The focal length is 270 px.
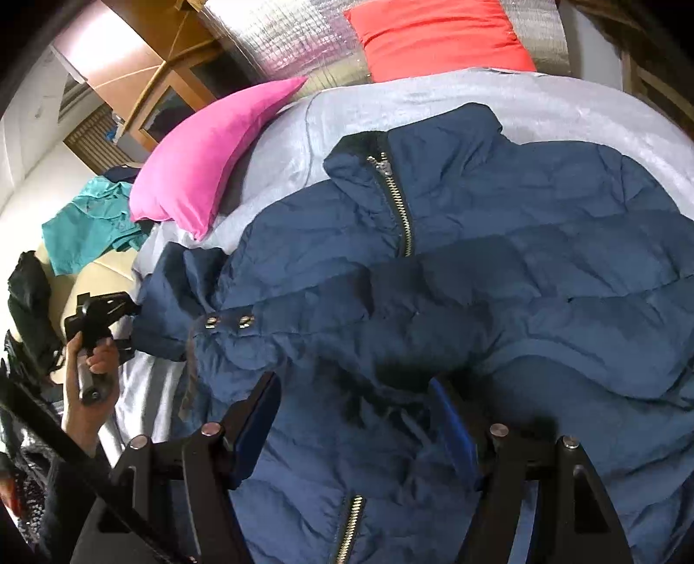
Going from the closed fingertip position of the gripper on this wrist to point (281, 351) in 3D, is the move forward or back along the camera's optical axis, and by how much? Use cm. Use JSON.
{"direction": "forward", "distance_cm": 5.2}

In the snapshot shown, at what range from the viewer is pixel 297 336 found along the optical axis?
0.18 meters

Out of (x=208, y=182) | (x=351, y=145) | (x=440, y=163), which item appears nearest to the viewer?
(x=440, y=163)

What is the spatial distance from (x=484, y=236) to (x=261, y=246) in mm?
218

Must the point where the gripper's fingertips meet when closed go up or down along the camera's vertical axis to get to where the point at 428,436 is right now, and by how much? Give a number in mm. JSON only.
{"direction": "down", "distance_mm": 21}

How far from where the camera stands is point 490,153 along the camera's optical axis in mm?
166

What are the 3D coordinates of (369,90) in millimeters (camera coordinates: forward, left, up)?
(402, -35, 423)

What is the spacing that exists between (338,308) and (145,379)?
409 millimetres

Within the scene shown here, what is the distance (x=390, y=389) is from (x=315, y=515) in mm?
103

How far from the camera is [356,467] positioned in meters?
0.11

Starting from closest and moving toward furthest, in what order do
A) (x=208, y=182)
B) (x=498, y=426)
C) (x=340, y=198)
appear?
(x=498, y=426) < (x=340, y=198) < (x=208, y=182)

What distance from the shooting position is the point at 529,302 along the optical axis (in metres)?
0.11

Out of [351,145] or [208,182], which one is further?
[208,182]

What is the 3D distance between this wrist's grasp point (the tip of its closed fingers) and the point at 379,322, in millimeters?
35

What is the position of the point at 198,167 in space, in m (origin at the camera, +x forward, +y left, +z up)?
(0.363, 0.267, 0.240)

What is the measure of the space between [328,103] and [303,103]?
0.200 feet

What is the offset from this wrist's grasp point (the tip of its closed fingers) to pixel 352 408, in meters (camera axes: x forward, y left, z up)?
(-0.001, 0.001, -0.015)

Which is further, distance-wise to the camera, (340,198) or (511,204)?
(340,198)

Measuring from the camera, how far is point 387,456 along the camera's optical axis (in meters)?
0.11

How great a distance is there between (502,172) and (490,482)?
0.19 meters

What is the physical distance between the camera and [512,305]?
10.9 centimetres

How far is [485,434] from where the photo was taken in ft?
0.23

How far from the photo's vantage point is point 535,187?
5.55 inches

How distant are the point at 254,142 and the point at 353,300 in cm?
46.5

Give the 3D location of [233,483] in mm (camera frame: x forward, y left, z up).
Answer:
(60, 35, -53)

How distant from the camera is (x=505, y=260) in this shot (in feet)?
0.42

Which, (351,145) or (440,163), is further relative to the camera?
(351,145)
